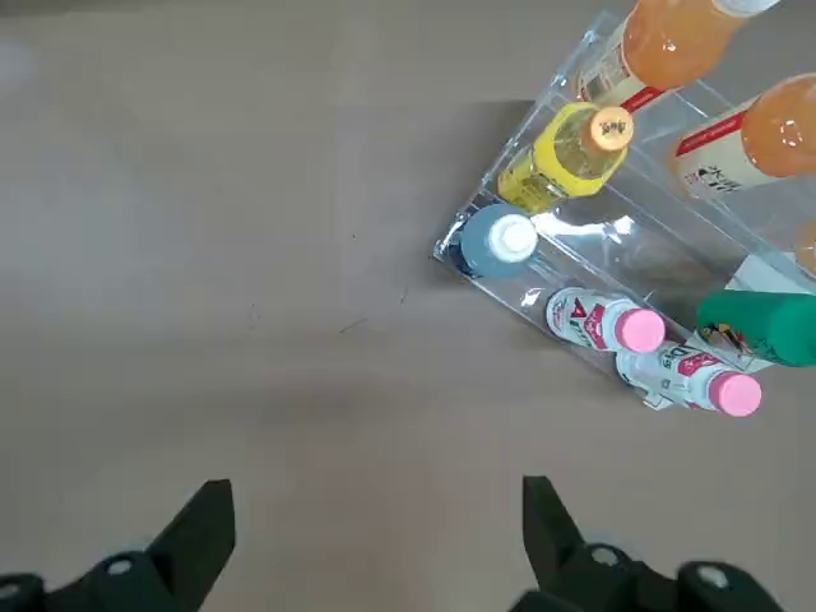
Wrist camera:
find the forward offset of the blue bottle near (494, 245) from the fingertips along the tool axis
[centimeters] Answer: 26.3 cm
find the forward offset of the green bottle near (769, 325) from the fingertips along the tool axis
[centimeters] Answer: 28.0 cm
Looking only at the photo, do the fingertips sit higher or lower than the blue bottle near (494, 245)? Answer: Lower
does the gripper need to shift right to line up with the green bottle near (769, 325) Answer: Yes
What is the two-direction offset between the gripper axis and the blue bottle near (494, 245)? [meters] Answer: 0.077 m right, 0.077 m up
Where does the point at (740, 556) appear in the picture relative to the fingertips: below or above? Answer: Below
